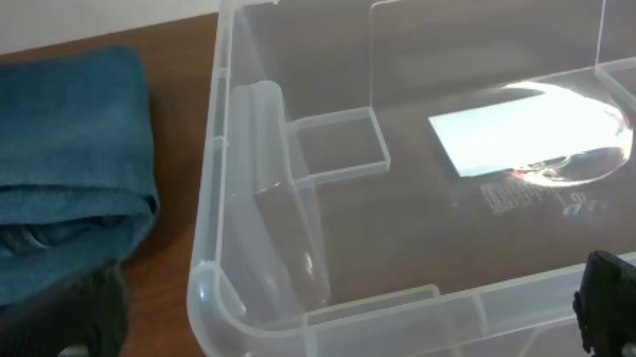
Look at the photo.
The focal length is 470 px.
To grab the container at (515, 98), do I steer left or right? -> Right
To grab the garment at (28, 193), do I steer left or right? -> Left
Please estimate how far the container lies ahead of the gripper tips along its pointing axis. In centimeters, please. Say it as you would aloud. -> Twenty-nine centimetres
